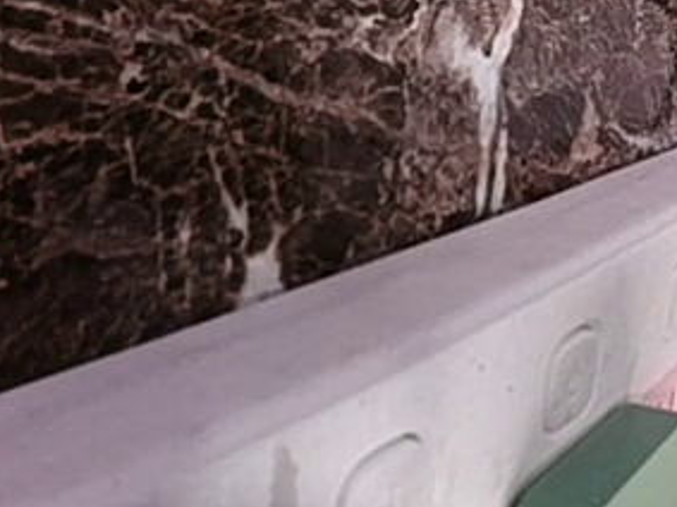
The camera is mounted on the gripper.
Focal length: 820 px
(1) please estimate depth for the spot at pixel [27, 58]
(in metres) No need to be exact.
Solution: 0.08 metres
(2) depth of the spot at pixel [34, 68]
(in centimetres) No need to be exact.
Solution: 9 centimetres
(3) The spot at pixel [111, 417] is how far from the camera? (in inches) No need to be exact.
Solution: 3 inches
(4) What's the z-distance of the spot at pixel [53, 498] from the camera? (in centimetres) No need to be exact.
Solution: 7 centimetres
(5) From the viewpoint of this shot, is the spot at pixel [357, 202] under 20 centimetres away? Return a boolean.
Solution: True
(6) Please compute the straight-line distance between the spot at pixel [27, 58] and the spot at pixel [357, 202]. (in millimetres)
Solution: 57 millimetres
